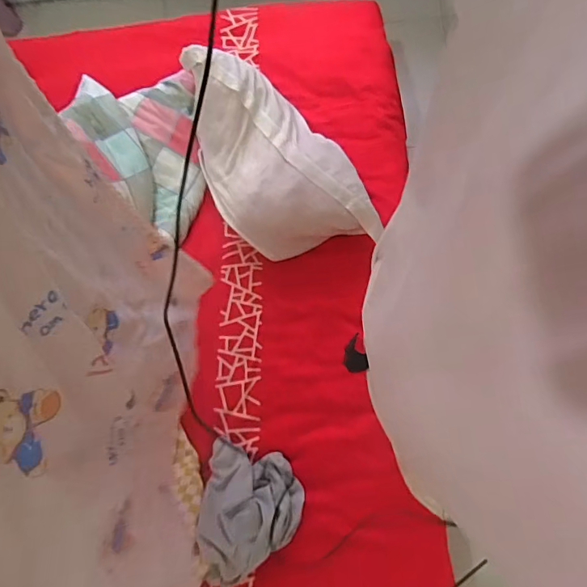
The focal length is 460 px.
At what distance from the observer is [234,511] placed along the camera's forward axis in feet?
3.332

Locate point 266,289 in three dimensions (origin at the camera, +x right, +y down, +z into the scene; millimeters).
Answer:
(-59, -11, 1200)

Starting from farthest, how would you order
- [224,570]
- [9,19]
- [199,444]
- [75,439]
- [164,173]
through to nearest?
[9,19]
[164,173]
[199,444]
[224,570]
[75,439]

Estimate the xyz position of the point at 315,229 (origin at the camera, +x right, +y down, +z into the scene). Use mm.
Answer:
(62, -157, 1106)

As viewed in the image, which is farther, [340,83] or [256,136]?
[340,83]

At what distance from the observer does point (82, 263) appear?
582mm

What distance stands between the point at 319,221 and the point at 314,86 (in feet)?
1.587

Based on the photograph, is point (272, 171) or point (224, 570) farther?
point (272, 171)

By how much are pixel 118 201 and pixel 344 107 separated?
804 millimetres

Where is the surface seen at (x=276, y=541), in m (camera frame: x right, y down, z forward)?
(-0.027, 0.537, 1.014)

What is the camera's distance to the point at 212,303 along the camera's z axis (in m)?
1.229

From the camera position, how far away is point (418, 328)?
1.138ft

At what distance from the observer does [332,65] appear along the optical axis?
1315 millimetres

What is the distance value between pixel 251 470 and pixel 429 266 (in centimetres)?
87.4

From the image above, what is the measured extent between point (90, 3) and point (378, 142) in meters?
1.781

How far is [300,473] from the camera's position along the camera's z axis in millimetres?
1065

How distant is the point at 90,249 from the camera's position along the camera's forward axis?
0.610 m

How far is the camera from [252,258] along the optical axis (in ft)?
4.019

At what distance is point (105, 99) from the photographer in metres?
1.251

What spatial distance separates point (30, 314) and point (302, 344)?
739mm

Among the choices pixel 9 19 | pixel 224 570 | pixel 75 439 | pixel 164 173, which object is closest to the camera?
pixel 75 439

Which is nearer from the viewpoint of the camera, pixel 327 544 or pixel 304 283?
pixel 327 544

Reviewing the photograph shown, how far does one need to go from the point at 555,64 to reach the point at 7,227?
431 millimetres
